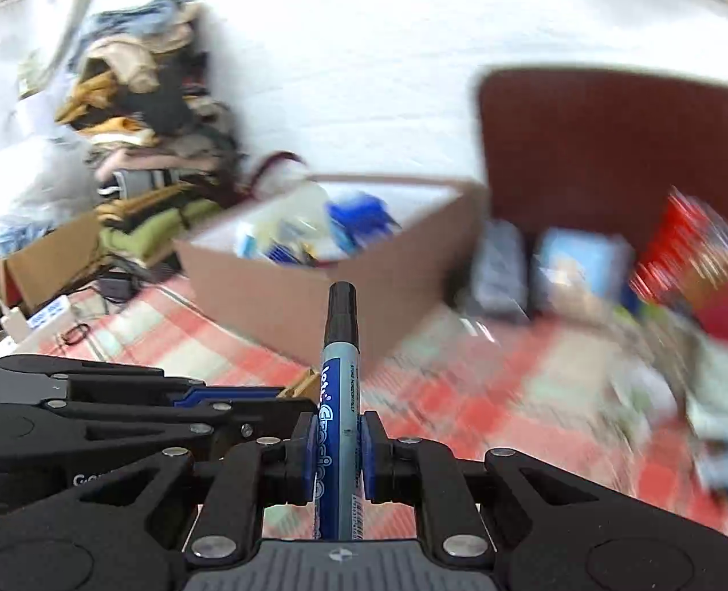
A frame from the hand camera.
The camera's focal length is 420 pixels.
What's the distance from my viewpoint to the spot at pixel (183,220)?
[A] 7.2 cm [B] 30.2 cm [C] 14.7 cm [D] 62.0 cm
D
How far is the blue marker at (340,406) from where the picture was taken?
[A] 12.5 cm [B] 19.8 cm [C] 4.9 cm [D] 7.8 cm
A
Please report the distance between the lens and the spot at pixel (259,298).
[A] 42.9 cm [B] 24.8 cm
A
What depth would a depth sensor at the camera report for the spot at pixel (697,426)?
[A] 61.1 cm [B] 37.7 cm [C] 23.3 cm
C
Estimate the distance between the camera and the spot at pixel (58,2).
[A] 209.0 cm [B] 96.8 cm [C] 975.0 cm [D] 451.4 cm
B
Quick sanity check: the spot at pixel (621,268) more than 61 cm out from the camera?
[A] No [B] Yes
A
